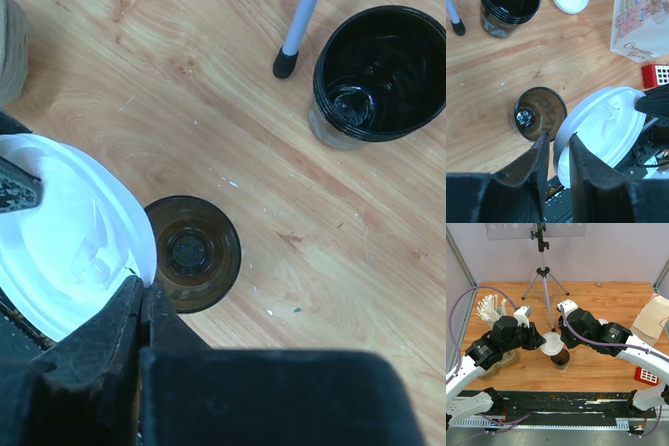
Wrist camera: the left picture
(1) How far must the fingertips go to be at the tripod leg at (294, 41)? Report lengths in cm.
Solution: About 30.6 cm.
